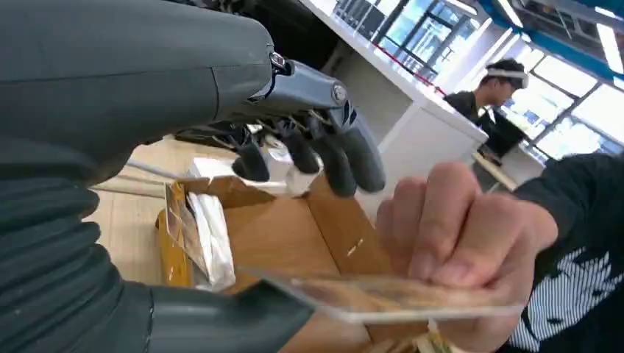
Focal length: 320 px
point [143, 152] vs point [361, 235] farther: point [143, 152]
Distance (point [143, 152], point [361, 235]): 0.285 meters
